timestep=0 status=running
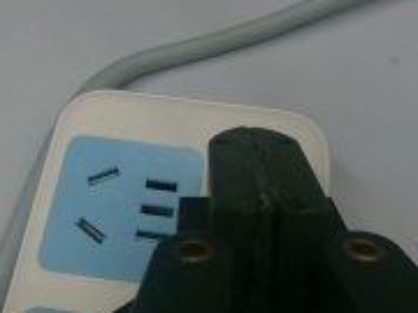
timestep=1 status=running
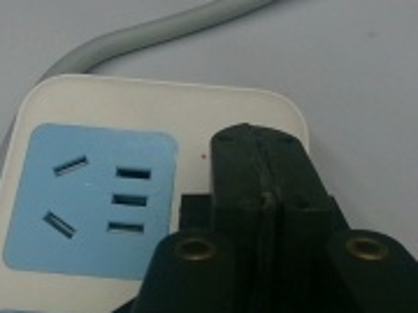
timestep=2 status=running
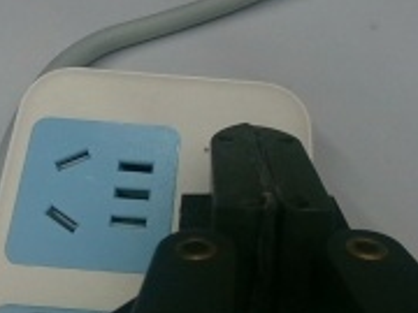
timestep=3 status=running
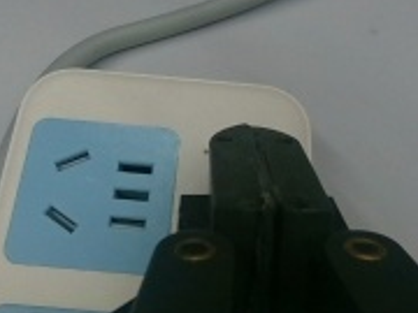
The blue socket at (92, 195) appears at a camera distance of 11 cm.
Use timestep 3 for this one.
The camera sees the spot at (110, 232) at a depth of 11 cm.
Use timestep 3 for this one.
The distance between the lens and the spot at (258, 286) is 8 cm.
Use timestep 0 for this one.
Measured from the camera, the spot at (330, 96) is 16 cm away.
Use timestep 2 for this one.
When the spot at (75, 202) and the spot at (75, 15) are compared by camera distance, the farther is the spot at (75, 15).
